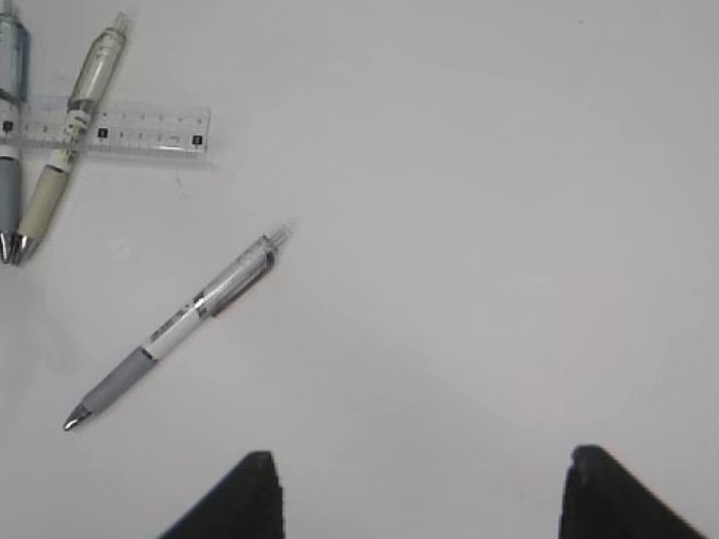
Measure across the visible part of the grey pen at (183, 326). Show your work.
Real size ≈ 15.0 cm
Edge pixels: (67, 431), (287, 233)
Size in pixels = √((287 - 67)² + (431 - 233)²) = 296 px
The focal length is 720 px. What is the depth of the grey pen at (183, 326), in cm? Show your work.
Distance = focal length × real size / size in pixels = 720 × 15.0 / 296 = 36.5 cm
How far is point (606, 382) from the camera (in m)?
0.380
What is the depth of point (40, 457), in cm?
36.9
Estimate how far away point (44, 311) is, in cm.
38.0
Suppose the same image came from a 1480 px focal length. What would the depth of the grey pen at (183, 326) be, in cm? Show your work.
Distance = focal length × real size / size in pixels = 1480 × 15.0 / 296 = 75.0 cm
